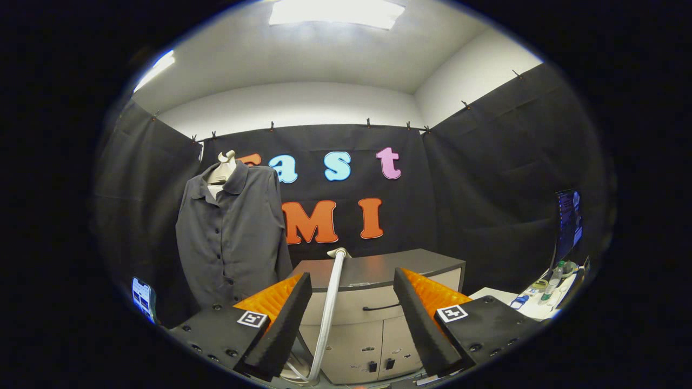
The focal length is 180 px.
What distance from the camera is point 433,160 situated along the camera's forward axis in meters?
1.484

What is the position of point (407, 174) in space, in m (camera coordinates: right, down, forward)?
(0.481, -0.262, 1.451)

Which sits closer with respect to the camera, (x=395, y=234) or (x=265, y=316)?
(x=265, y=316)

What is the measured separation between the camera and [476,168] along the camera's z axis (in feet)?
3.349

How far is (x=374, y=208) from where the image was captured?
1.346 m

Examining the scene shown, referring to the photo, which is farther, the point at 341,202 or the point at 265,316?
the point at 341,202

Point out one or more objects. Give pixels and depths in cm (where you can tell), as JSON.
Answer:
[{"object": "garment steamer", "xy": [327, 316]}, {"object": "clothes", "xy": [232, 237], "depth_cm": 46.6}, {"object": "monitor", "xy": [569, 227]}, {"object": "cabinet", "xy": [411, 265], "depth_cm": 56.8}, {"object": "white table", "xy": [527, 309]}, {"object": "phone", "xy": [142, 296]}]

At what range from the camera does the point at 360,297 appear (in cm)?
45.5

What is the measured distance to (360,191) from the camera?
1353 millimetres

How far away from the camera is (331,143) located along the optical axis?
1.400 metres

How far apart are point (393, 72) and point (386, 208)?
2.410 meters

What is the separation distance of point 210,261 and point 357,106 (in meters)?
2.492

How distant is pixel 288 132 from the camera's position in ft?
4.477

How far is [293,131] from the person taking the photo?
137.3 cm

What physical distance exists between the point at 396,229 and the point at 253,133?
5.111 ft

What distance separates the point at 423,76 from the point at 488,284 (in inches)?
123.97

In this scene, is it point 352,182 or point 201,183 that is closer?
point 201,183

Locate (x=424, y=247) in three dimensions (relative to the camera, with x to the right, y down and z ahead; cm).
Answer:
(60.8, 44.7, 135.7)
